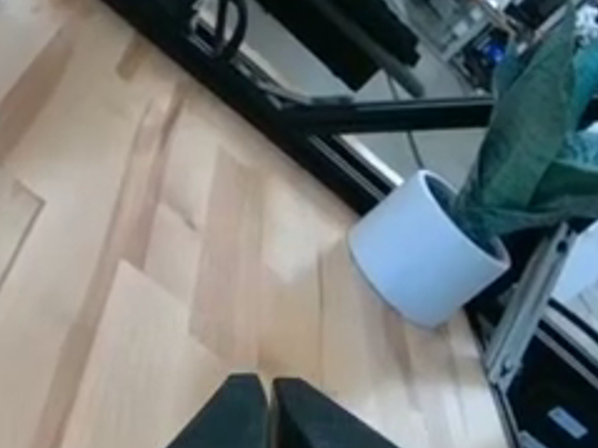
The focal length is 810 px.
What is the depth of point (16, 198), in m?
0.357
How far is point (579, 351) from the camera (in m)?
0.750
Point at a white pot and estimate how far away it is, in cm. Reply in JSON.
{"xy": [429, 269], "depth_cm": 55.9}
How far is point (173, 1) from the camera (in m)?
0.603
